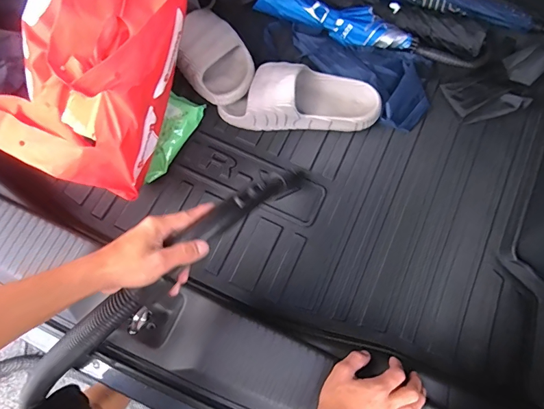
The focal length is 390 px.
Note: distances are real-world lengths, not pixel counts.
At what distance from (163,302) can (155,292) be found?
0.617ft

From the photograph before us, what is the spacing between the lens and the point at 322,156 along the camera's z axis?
72.5 centimetres

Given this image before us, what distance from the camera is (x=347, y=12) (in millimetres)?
750

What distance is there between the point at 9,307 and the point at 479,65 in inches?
33.37

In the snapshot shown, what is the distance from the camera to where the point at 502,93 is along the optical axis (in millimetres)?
736

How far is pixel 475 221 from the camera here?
2.271 feet

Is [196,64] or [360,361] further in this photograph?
[196,64]

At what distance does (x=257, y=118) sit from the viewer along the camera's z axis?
2.273 feet

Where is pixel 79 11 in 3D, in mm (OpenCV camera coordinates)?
(-223, -223, 450)

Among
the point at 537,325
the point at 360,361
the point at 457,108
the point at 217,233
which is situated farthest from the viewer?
the point at 457,108

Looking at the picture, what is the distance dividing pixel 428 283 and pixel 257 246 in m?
0.297

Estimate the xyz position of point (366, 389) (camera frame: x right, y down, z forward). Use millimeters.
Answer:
(119, 233, 492)

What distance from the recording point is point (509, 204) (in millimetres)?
699

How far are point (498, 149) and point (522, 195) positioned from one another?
0.096m

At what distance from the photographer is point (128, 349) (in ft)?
1.798

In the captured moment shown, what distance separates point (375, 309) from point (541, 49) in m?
0.580

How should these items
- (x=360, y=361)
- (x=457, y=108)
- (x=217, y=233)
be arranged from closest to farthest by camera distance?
(x=217, y=233)
(x=360, y=361)
(x=457, y=108)

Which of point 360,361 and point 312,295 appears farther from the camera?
point 312,295

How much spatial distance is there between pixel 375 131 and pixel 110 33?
47.3cm

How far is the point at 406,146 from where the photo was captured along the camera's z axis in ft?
2.392

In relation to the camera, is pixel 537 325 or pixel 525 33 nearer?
pixel 537 325

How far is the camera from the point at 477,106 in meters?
0.724

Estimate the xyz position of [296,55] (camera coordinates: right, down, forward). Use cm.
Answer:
(4.8, -29.4, 76.7)
